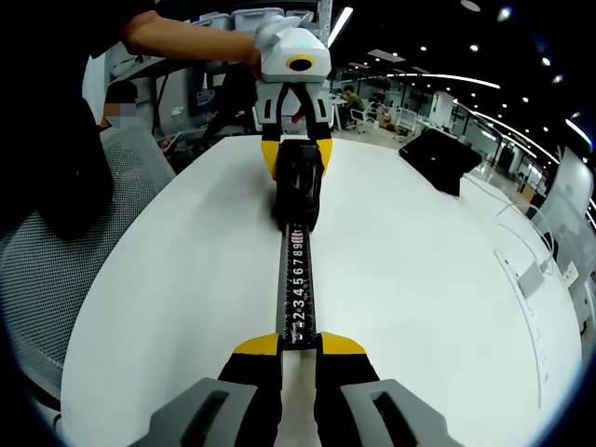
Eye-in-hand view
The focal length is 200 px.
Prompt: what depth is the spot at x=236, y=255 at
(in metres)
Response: About 0.181 metres

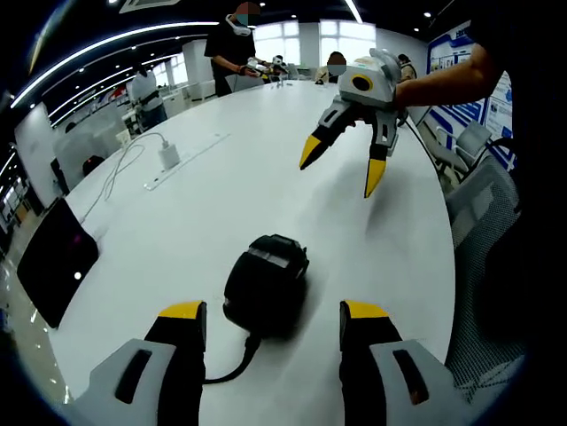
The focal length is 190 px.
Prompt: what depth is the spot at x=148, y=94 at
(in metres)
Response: About 1.850 metres

